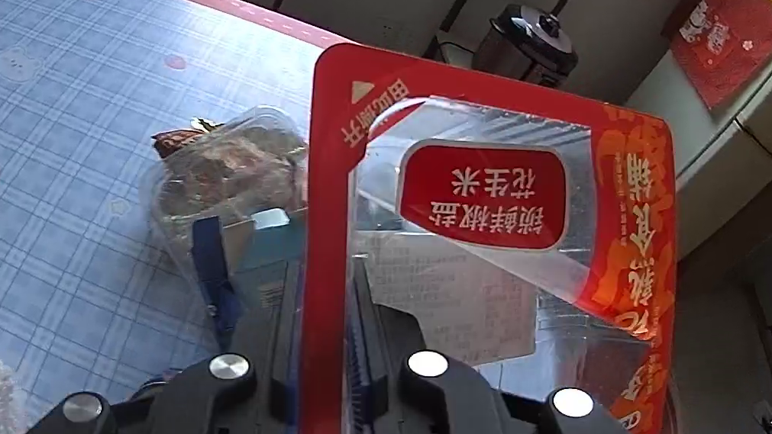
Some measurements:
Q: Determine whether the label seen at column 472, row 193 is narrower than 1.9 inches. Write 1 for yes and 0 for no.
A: 1
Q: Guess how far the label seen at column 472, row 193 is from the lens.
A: 113 millimetres
